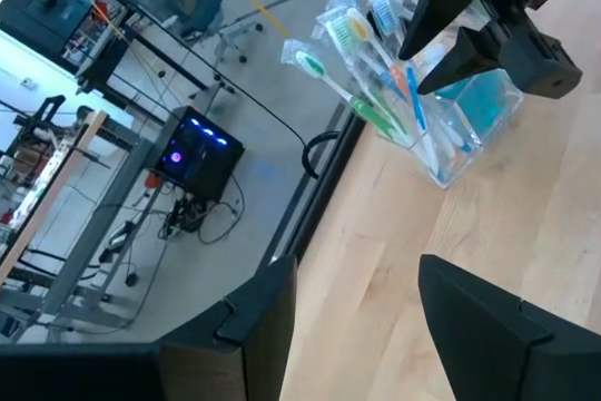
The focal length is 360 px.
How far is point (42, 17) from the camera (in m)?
2.342
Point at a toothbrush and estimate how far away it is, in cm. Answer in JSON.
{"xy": [313, 67], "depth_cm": 32.0}
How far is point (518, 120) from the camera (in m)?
0.360
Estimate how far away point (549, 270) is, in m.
0.285
